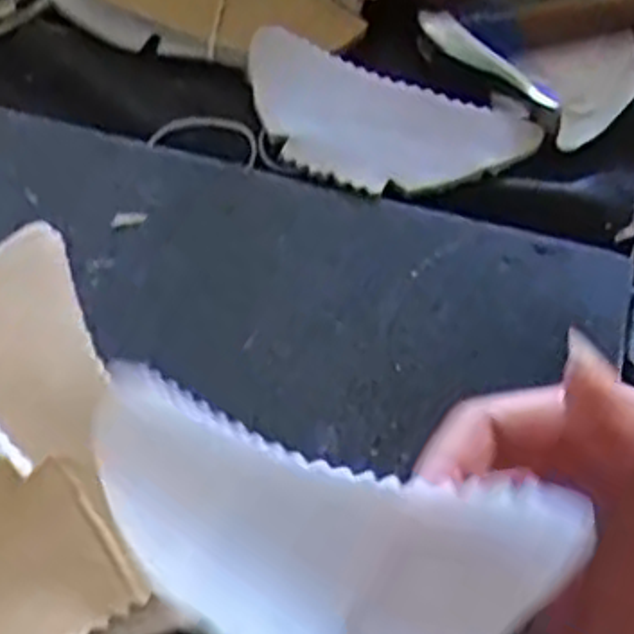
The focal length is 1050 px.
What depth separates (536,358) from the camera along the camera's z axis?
0.41 meters

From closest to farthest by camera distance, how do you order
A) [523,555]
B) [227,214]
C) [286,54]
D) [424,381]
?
[523,555], [424,381], [227,214], [286,54]

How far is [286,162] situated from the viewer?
1.577 ft

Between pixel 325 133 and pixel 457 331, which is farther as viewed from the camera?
pixel 325 133

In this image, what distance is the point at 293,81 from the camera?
497 mm

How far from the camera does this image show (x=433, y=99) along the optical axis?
0.49m

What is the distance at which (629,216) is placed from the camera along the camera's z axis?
468 mm

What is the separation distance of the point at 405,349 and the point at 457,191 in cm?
9.4

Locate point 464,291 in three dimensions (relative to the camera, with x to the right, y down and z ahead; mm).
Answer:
(62, -11, 436)

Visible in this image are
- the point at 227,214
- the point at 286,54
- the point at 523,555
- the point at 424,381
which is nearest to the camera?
the point at 523,555

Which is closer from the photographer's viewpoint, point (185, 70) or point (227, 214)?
point (227, 214)

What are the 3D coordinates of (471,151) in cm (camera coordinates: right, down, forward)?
(7.2, -7.7, 48.0)

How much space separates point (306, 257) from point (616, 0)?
25.4 centimetres

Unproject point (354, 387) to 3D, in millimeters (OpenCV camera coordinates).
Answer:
(15, 27, 406)

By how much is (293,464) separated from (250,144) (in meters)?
0.26

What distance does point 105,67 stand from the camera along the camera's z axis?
1.797ft

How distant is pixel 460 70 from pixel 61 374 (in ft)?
0.81

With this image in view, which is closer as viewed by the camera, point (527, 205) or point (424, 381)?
point (424, 381)

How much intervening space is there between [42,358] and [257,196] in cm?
12.1

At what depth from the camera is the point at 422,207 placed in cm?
46.6

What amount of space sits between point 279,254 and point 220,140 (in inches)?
3.39

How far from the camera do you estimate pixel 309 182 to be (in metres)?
0.47

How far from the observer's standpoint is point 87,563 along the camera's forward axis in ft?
1.12
